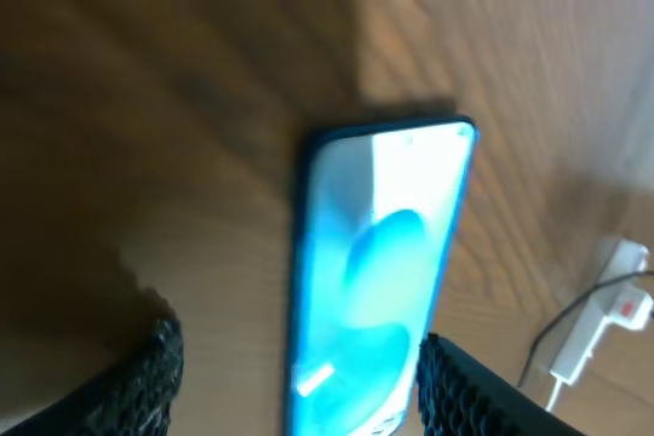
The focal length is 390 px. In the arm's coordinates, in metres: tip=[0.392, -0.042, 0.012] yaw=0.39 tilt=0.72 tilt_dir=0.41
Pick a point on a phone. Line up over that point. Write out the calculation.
Phone: pixel (384, 171)
Spot straight below the gripper: (245, 313)
Offset right in the picture: about 0.042 m
Offset up in the picture: about 0.036 m
Picture right, in the arm's axes = (cos(yaw), sin(yaw)) = (cos(0.39), sin(0.39)) = (0.925, 0.380)
Picture up, in the arm's axes = (-sin(yaw), cos(yaw)) = (-0.380, 0.925)
Move = offset right * picture right + offset up * picture up = 0.042 * (0.925, 0.380) + 0.036 * (-0.380, 0.925) = (0.025, 0.049) m
Target = tip + move = (0.392, -0.042) + (0.025, 0.049) = (0.417, 0.007) m
Distance to move = sqrt(0.025^2 + 0.049^2) = 0.055 m
Lined up already (within 0.02 m)? 0.055 >= 0.02, so no
